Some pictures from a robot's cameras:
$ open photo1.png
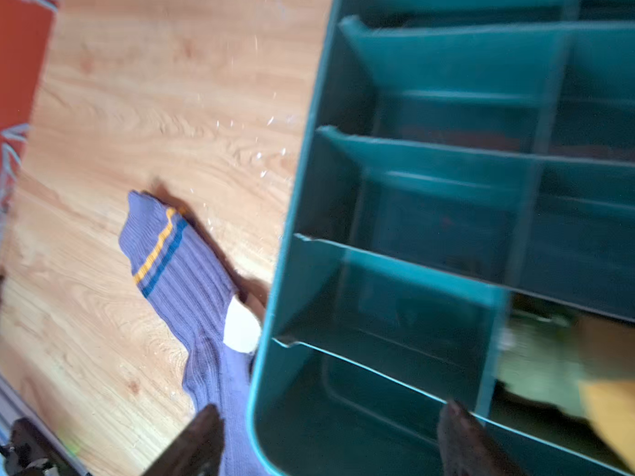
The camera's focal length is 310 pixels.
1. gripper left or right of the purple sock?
right
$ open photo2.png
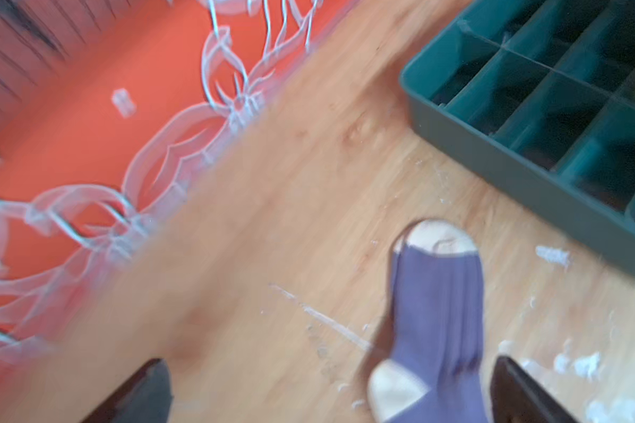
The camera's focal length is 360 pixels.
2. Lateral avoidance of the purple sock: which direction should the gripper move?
left
